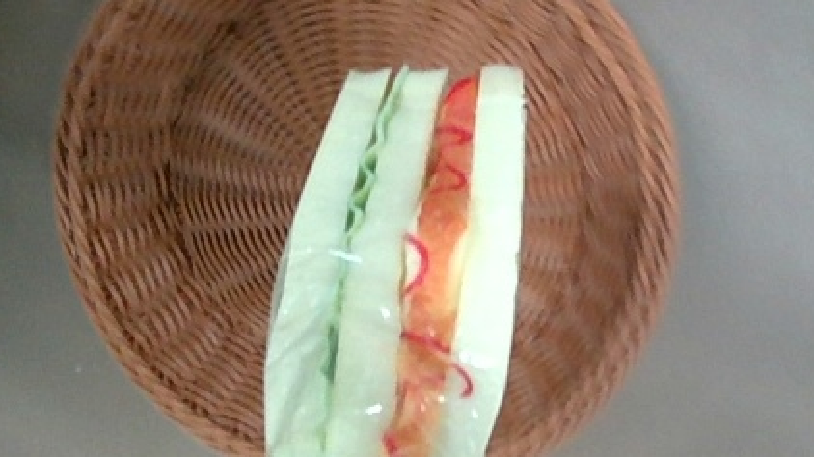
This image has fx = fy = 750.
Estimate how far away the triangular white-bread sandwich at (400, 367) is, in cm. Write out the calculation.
Actual size ~ 4.5 cm
Opposite edges: (269, 351), (505, 380)
Size in the image = sqrt((505 - 269)**2 + (380 - 351)**2) = 238 px
Depth = focal length * actual size / size in the image = 750 * 4.5 / 238 = 14.2 cm
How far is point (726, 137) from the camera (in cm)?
37.1
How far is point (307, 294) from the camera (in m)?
0.15
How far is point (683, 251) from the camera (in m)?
0.39
